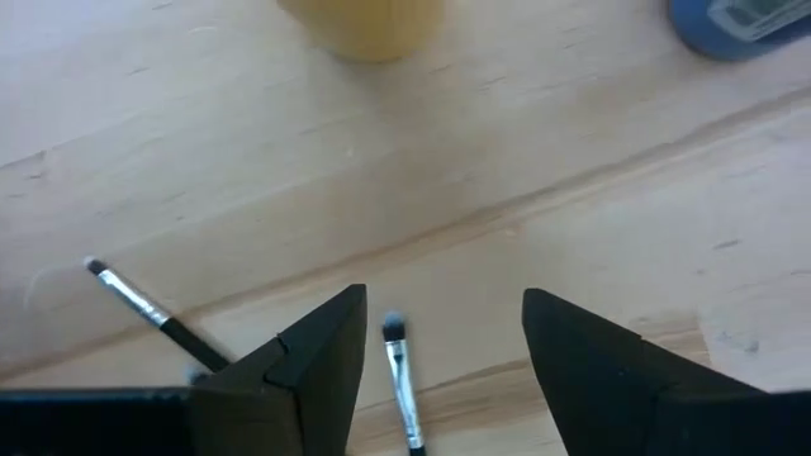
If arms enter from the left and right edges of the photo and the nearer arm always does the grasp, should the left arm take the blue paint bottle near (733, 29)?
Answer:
no
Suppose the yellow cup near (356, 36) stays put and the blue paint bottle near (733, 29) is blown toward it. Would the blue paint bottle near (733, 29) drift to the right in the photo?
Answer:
no
